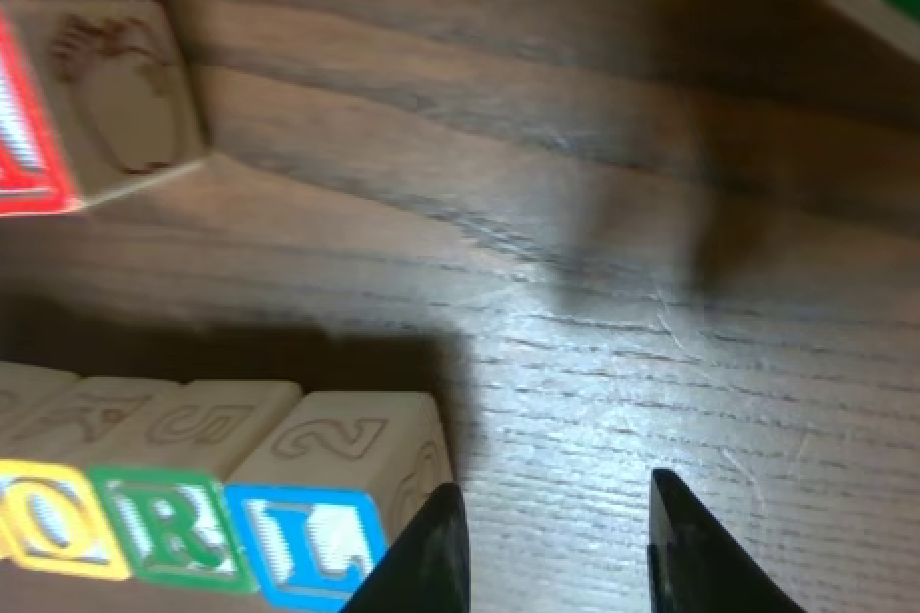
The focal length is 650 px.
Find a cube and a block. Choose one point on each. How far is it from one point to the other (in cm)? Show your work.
Cube: at (178, 446), depth: about 12.3 cm
Block: at (50, 108), depth: about 9.1 cm
Difference in the image plane: about 5.5 cm
Depth difference = 12.3 - 9.1 = 3.2 cm
Total distance = sqrt(difference in the image plane^2 + depth difference^2) = sqrt(5.5^2 + 3.2^2) = 6.4 cm
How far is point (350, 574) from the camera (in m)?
0.115
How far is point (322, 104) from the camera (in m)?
0.113
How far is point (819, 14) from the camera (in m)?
0.091
